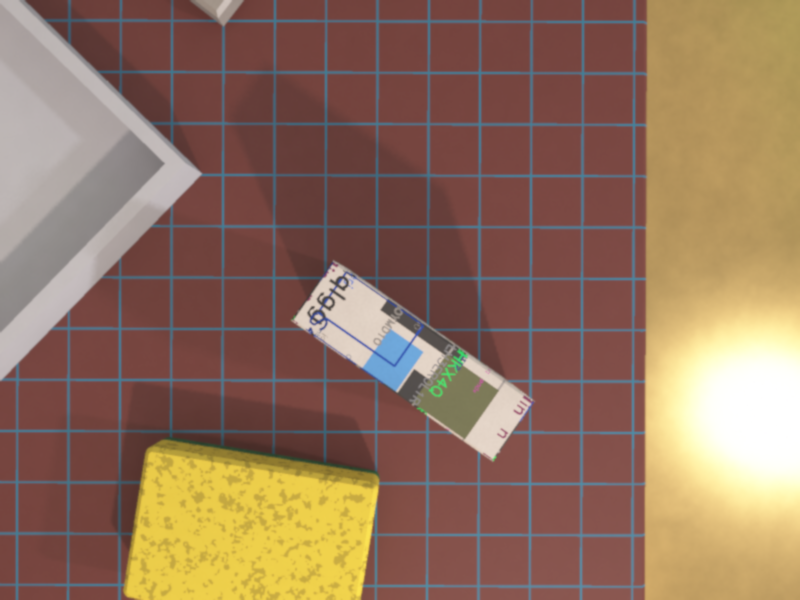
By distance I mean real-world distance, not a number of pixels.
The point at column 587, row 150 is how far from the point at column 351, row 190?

11.3 centimetres.

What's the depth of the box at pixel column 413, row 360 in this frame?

27.4 centimetres.

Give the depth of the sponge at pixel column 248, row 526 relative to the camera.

32.4 centimetres.

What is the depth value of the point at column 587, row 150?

34.9 centimetres.

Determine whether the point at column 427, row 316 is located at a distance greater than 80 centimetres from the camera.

No.

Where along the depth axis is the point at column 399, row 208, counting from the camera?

34.9 centimetres.

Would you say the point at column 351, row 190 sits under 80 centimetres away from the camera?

Yes.

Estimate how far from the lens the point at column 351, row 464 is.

34.9 centimetres.

